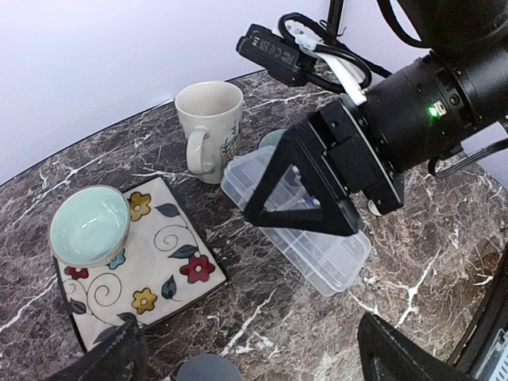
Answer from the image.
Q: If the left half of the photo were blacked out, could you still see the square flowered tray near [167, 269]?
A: no
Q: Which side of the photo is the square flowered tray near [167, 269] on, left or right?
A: left
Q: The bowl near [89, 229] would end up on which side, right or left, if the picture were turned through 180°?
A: right
